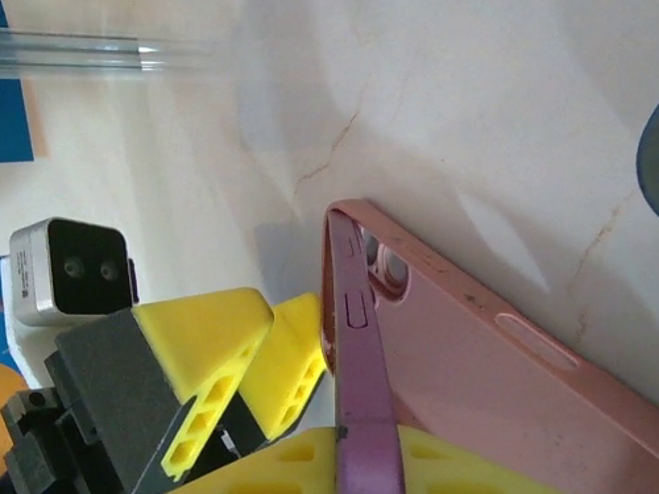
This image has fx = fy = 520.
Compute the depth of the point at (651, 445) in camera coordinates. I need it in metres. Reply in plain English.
In camera coordinates, the point at (651, 445) has a depth of 0.083 metres.
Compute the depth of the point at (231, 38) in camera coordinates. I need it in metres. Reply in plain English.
In camera coordinates, the point at (231, 38) has a depth of 0.302 metres.
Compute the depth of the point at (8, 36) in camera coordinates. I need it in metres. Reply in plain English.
In camera coordinates, the point at (8, 36) has a depth of 0.618 metres.
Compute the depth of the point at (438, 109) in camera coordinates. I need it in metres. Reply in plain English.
In camera coordinates, the point at (438, 109) has a depth of 0.141 metres.
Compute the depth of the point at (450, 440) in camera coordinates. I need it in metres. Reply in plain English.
In camera coordinates, the point at (450, 440) has a depth of 0.140 metres.
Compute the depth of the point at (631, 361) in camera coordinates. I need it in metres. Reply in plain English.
In camera coordinates, the point at (631, 361) has a depth of 0.096 metres.
